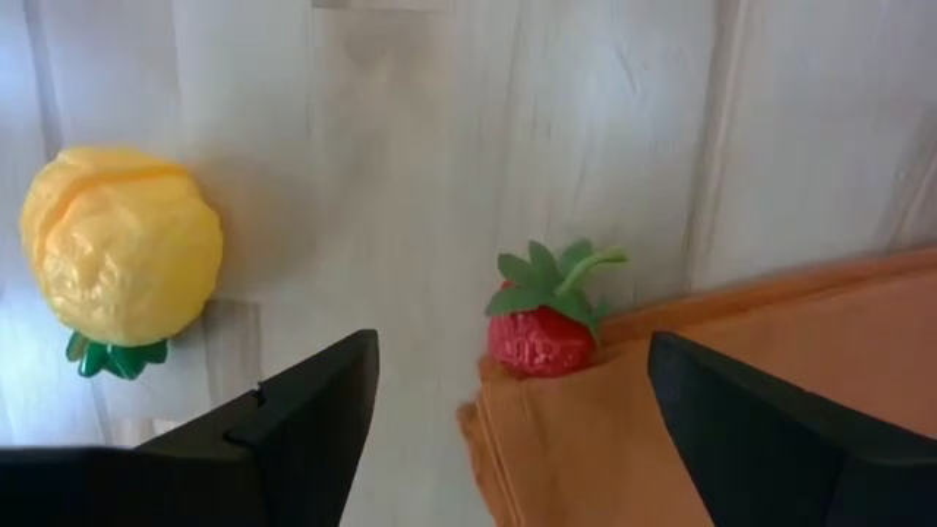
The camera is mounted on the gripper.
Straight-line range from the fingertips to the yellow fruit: 0.104 meters.
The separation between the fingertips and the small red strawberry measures 0.023 meters.
